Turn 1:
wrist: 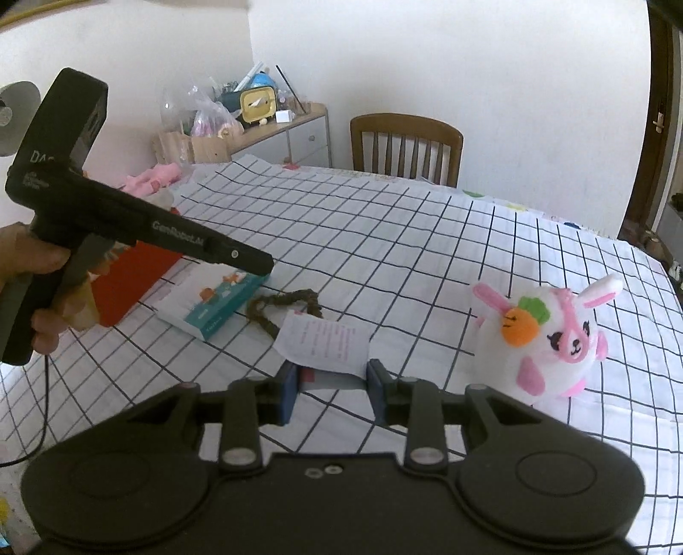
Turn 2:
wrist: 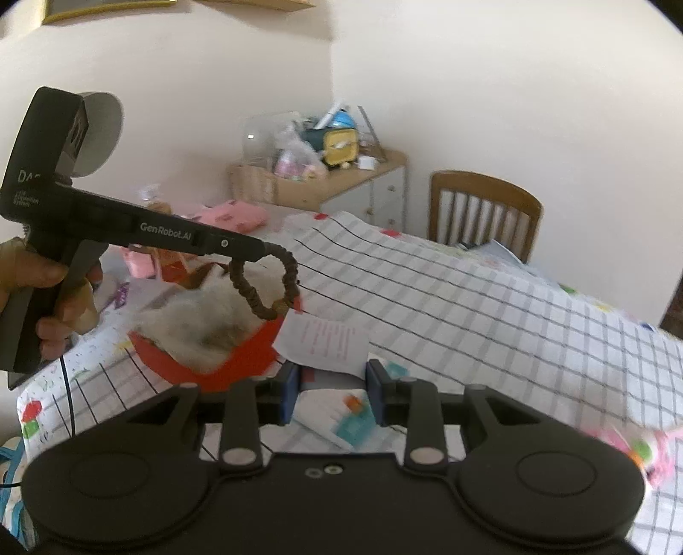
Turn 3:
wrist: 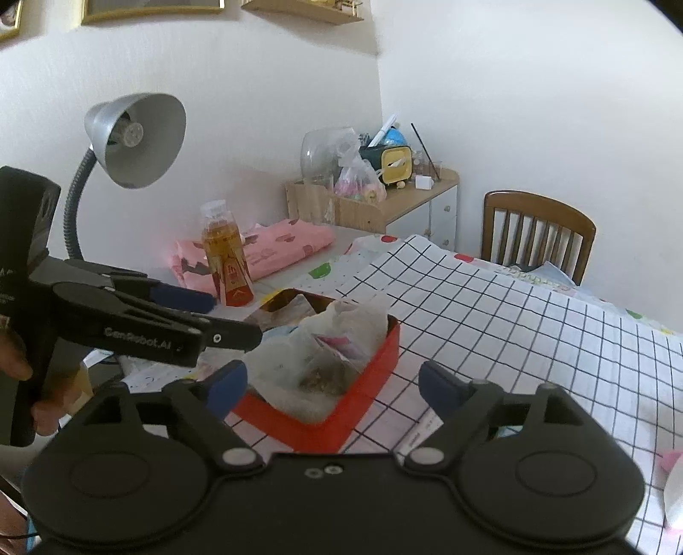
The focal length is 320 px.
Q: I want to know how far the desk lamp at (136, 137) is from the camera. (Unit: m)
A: ~0.339 m
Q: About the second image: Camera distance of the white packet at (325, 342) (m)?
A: ~0.128 m
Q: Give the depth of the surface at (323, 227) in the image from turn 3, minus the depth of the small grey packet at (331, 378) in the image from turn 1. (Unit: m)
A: 0.612 m
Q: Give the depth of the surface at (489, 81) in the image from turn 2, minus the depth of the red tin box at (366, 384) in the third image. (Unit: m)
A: 0.526 m
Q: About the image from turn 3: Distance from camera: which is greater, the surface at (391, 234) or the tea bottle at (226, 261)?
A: the surface at (391, 234)
